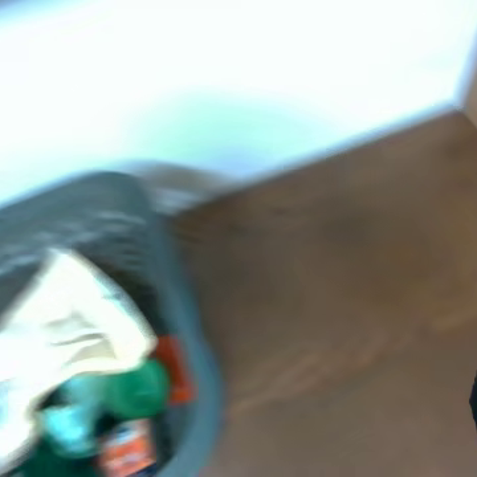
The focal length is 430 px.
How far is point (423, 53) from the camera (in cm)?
66.1
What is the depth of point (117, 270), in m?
0.52
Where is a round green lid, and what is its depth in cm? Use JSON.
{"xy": [139, 386], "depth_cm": 46.9}
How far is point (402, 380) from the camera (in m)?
0.55
